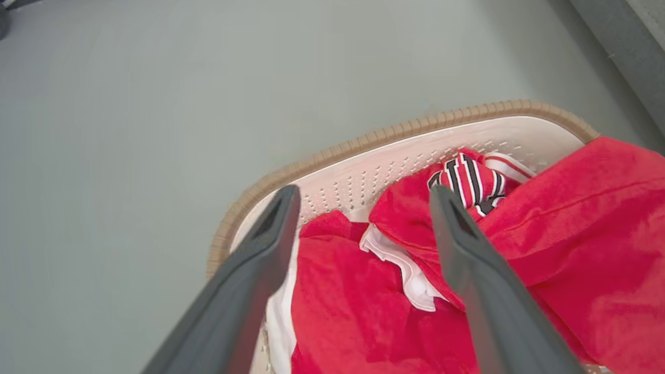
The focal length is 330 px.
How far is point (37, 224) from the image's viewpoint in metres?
0.303

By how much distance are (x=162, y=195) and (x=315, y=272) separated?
0.601ft

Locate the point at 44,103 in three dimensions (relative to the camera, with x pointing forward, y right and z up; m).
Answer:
(0.329, -0.289, 0.084)

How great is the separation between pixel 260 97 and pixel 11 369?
32.4 cm

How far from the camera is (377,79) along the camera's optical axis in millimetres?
347

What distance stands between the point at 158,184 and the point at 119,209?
0.041m

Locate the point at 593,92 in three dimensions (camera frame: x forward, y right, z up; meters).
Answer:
(0.355, 0.312, 0.113)

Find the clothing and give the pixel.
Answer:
(595, 249)

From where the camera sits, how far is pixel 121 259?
0.301 meters

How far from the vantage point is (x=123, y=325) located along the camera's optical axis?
0.290 meters

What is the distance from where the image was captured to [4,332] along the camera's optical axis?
0.281 metres

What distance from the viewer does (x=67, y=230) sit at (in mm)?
303

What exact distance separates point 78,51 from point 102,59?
29 millimetres

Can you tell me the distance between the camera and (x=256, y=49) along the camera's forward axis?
351mm

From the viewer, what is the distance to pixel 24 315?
0.936 feet
